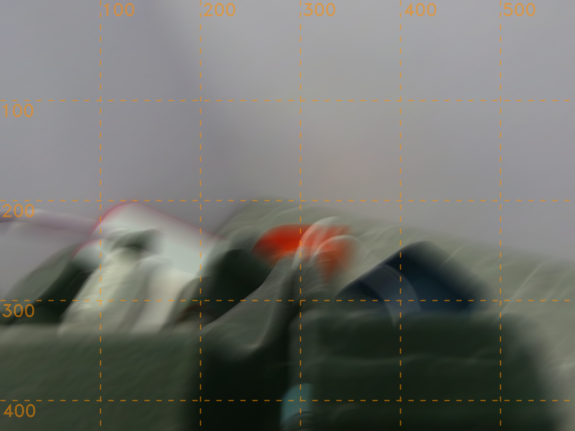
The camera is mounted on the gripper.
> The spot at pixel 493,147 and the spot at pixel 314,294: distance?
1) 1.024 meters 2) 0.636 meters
2) 0.636 meters
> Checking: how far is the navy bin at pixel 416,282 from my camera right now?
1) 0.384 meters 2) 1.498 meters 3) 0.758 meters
3) 0.758 meters
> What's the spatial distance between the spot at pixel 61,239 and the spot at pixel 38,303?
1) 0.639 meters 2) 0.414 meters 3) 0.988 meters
1) 0.639 meters
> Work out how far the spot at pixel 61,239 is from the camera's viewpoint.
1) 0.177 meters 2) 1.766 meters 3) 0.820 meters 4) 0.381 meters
3) 0.820 meters
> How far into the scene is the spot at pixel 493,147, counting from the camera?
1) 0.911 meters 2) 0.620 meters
2) 0.620 meters
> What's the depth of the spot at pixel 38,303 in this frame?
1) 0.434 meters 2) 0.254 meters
2) 0.254 meters
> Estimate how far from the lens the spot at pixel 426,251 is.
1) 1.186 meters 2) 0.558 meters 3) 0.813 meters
3) 0.813 meters
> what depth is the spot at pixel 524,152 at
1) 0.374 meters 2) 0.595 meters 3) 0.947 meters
2) 0.595 meters
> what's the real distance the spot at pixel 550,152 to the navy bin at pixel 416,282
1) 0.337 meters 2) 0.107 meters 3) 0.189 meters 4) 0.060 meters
1) 0.337 meters
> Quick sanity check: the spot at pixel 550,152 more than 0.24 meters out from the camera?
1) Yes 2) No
1) Yes
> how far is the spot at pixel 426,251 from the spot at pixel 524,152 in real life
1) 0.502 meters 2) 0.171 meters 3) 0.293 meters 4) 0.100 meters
3) 0.293 meters
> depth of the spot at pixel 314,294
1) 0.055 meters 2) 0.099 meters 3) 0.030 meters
2) 0.099 meters
